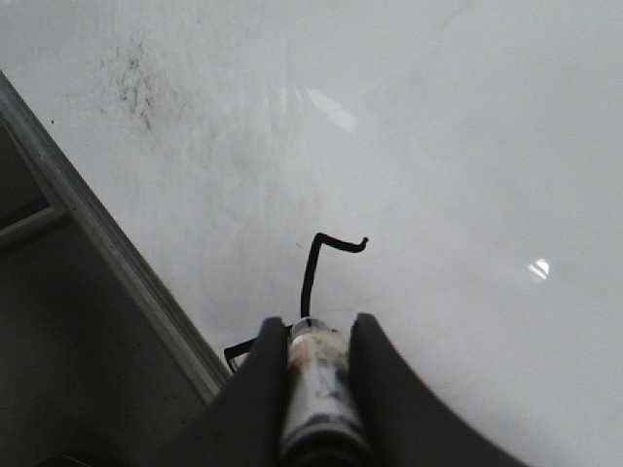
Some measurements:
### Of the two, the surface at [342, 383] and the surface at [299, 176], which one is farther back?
The surface at [299, 176].

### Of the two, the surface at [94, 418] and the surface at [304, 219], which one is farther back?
The surface at [94, 418].

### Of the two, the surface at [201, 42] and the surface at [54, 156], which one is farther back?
The surface at [54, 156].

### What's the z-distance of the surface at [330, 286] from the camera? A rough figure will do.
20 cm.

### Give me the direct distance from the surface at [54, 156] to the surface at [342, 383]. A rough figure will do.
26 cm.

